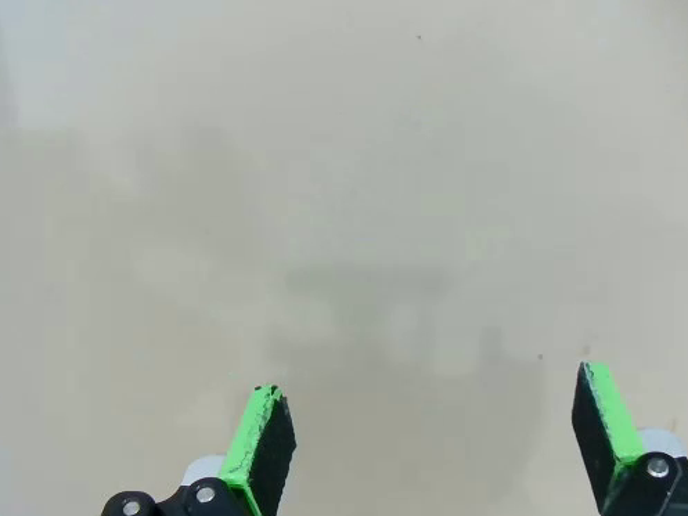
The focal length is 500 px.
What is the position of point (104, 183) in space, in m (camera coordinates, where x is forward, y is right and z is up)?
(0.250, -0.130, 0.041)

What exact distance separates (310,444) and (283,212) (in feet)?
0.378

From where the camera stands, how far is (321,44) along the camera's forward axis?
0.853 feet

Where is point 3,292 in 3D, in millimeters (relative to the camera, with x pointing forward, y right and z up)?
(242, -197, -19)

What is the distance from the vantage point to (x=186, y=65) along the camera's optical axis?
258mm

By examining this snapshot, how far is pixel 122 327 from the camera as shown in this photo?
0.240 m

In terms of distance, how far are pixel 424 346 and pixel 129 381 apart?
151 millimetres

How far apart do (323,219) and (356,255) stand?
0.080ft

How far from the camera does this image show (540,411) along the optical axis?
234 mm

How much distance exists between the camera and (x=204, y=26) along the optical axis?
262mm

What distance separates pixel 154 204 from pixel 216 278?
53mm

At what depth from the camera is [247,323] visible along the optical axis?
24.0cm

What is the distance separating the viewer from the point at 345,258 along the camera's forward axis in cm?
24.5

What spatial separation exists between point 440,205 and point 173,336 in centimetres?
15.0

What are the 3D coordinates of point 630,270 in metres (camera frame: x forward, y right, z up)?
(0.244, 0.157, -0.006)

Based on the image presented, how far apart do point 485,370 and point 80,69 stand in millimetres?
285

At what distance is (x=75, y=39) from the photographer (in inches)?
10.31

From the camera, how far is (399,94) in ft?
0.840
